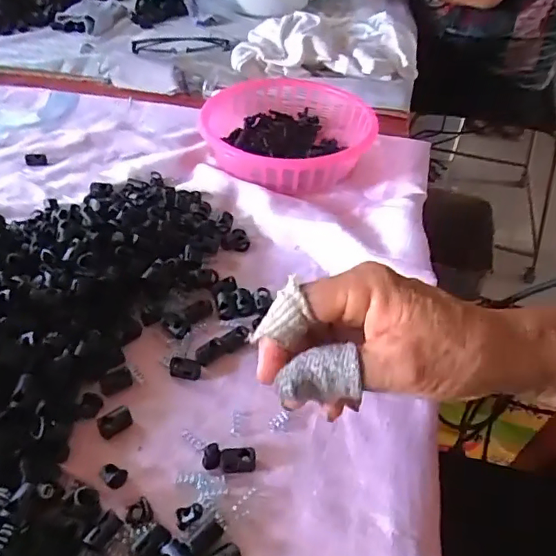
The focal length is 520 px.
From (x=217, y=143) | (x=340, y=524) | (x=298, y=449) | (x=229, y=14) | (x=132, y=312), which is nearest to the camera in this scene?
(x=340, y=524)

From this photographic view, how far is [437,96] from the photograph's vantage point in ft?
3.429

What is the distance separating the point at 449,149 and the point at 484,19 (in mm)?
607

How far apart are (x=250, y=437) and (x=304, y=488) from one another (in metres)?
0.043

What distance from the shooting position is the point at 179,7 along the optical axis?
0.855 m

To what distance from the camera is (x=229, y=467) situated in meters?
0.292

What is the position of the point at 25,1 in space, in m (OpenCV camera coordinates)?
(-0.410, -0.449, 0.816)

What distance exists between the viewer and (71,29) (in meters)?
0.776

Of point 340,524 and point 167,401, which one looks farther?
point 167,401

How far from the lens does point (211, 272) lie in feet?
1.307

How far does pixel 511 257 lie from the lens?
1.195 meters

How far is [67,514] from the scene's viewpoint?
0.877ft

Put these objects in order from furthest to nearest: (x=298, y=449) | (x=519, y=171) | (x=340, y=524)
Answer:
(x=519, y=171)
(x=298, y=449)
(x=340, y=524)

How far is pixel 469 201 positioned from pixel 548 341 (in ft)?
2.681

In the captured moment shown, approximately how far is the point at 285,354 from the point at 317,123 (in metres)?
0.383

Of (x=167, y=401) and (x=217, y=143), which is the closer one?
(x=167, y=401)

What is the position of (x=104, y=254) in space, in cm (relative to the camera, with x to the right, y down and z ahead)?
(-12.5, -1.7, 37.0)

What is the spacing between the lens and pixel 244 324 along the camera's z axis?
0.375 meters

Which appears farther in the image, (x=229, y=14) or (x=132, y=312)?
(x=229, y=14)

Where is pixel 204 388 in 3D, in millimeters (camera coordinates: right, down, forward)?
(-48, 71, 336)

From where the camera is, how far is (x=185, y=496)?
28.3 cm

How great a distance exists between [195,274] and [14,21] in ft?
2.139

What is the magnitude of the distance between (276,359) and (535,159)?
42.30 inches
